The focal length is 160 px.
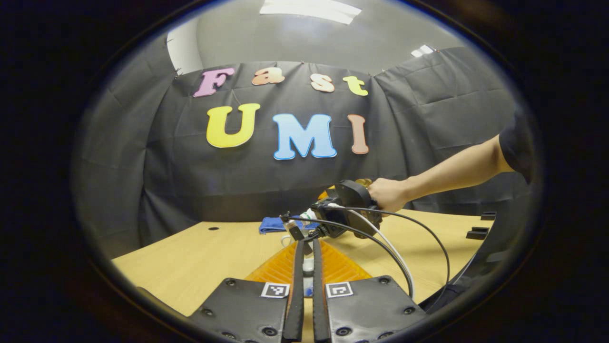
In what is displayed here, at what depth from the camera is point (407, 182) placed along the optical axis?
30.0 cm

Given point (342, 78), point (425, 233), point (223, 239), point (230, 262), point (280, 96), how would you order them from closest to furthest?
point (230, 262)
point (425, 233)
point (223, 239)
point (280, 96)
point (342, 78)

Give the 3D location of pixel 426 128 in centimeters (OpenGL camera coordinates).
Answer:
(88.6, 39.8, -78.4)

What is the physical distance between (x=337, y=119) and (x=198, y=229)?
4.066 feet

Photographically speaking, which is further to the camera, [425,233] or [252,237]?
[252,237]

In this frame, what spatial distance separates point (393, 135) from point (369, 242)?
3.363 ft

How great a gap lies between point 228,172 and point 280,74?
1.045 meters

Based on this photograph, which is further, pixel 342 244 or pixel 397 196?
pixel 342 244

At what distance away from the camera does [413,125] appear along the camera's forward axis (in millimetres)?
894

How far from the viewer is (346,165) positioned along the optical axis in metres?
1.002

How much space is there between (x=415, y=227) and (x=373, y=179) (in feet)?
1.963

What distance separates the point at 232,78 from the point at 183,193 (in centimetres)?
110.7

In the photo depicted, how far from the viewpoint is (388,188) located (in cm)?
31.9

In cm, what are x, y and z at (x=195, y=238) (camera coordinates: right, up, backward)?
(-50.9, -32.3, -51.7)

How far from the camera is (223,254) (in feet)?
1.352

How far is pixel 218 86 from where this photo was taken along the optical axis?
88.5 cm

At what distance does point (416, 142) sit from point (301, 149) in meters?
0.873

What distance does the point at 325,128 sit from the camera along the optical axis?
999mm

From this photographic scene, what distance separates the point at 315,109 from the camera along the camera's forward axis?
3.353 ft

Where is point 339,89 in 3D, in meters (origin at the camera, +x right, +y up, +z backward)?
(0.313, 0.882, -1.109)

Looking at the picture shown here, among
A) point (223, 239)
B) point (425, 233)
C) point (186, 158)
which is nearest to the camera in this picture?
point (425, 233)

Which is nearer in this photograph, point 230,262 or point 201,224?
point 230,262

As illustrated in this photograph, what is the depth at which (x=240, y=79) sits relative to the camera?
94.3 centimetres
